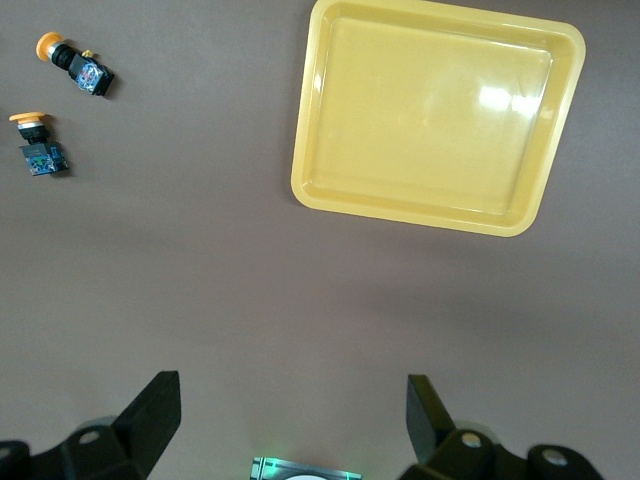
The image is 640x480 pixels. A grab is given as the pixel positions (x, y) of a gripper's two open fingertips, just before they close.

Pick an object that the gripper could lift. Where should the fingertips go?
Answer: [[73, 84], [93, 43]]

